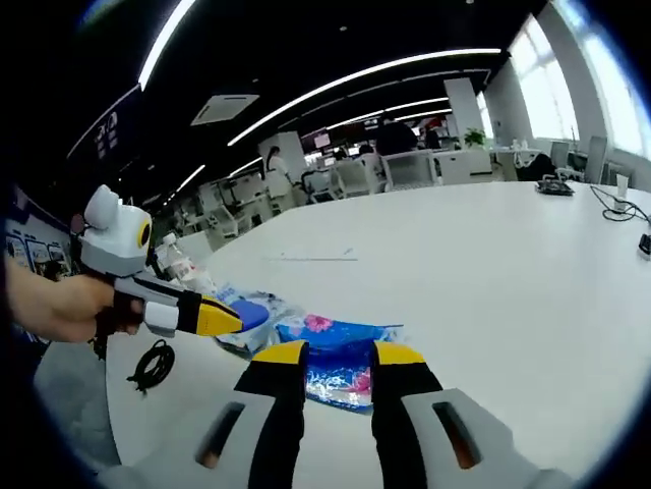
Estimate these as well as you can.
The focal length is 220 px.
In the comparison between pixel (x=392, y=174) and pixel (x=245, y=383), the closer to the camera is pixel (x=245, y=383).
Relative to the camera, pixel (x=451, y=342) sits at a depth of 0.19 m.
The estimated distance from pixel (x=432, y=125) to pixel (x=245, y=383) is 6.33 m.
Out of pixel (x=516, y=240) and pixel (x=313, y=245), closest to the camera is pixel (x=516, y=240).
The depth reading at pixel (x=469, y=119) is 3.72 m.
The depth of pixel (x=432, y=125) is 4.70 m.
